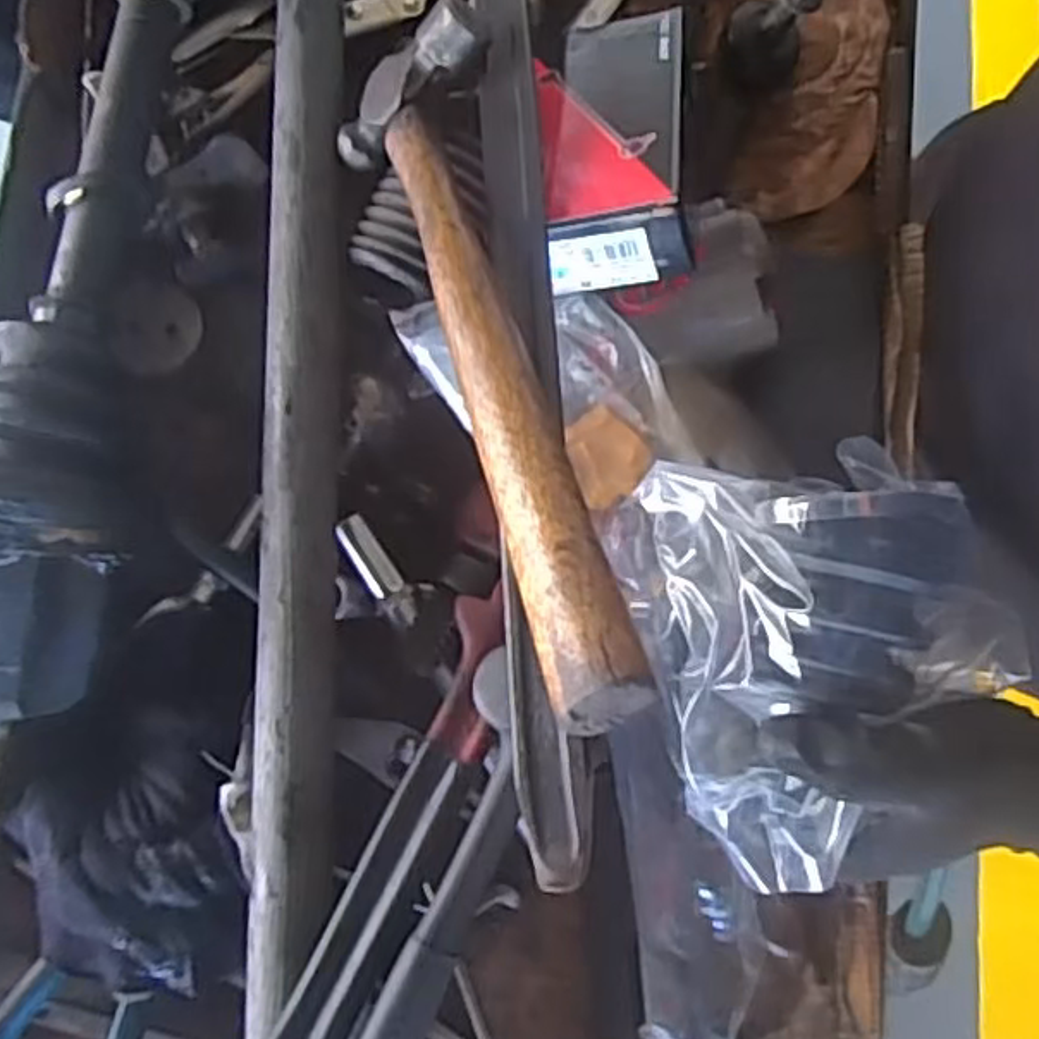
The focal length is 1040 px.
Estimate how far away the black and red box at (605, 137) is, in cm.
47.9
